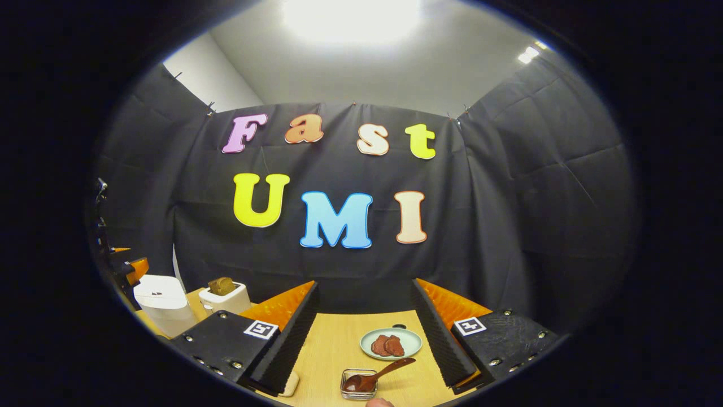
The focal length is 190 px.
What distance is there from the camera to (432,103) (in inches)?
85.69

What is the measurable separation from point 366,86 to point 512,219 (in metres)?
2.513

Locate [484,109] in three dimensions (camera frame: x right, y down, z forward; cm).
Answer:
(81.9, -73.9, 84.5)

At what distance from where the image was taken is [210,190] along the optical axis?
774mm

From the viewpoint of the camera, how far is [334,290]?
787 millimetres

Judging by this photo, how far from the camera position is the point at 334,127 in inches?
38.32

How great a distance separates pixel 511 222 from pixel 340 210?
2.793 feet

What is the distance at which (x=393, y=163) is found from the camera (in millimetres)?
982

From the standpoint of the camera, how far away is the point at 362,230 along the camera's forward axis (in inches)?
34.28

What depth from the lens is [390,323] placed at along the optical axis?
0.558 m

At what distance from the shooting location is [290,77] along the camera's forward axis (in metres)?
1.782

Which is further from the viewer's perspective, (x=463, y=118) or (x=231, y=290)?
(x=463, y=118)

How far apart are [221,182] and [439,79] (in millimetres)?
2653

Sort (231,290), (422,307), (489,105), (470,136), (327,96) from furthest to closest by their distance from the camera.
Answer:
(327,96) > (470,136) > (489,105) > (231,290) > (422,307)

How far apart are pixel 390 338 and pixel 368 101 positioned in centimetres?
298.9

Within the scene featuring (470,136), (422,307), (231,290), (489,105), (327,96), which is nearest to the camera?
(422,307)

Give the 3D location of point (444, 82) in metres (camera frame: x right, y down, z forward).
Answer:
(1.084, -1.878, 1.677)

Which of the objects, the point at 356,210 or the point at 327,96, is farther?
the point at 327,96

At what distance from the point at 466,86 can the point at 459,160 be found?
1.833 m

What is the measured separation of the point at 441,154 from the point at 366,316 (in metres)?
1.092

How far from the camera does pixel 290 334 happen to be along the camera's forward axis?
65mm

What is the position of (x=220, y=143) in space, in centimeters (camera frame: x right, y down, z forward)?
(-90.4, -45.4, 81.1)

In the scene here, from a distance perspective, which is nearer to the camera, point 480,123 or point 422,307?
point 422,307
